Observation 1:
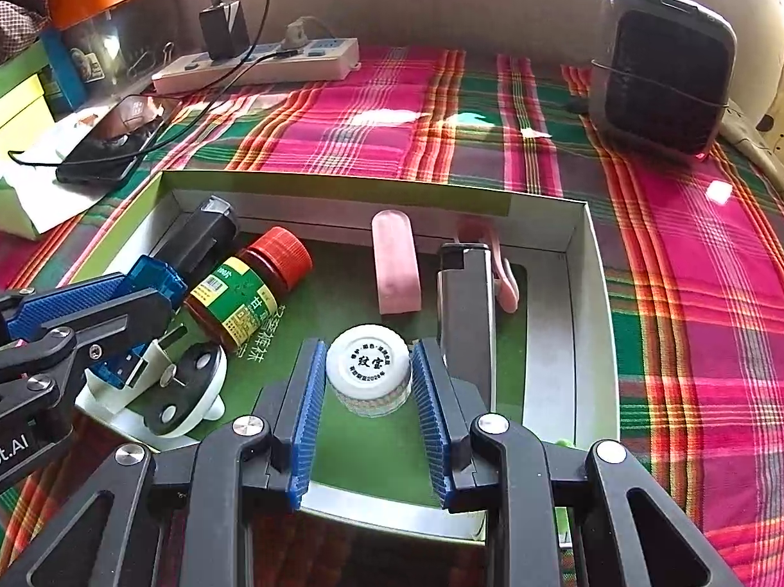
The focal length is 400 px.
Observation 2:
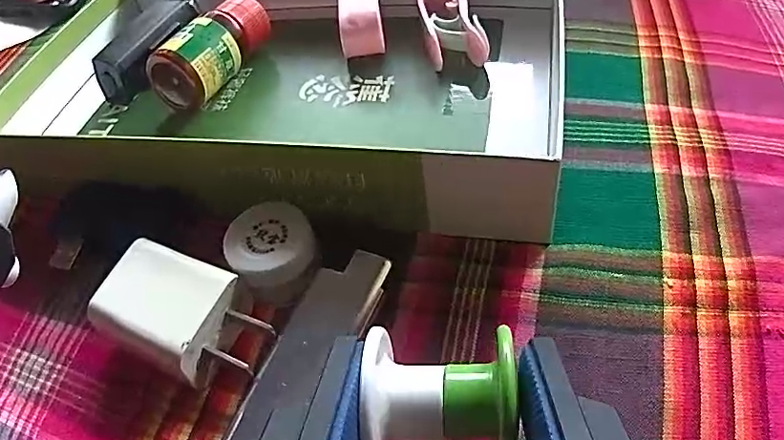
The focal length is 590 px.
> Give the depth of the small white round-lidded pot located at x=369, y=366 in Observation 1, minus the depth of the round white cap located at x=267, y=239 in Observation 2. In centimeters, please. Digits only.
-4.5
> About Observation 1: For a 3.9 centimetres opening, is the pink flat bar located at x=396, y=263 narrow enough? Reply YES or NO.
YES
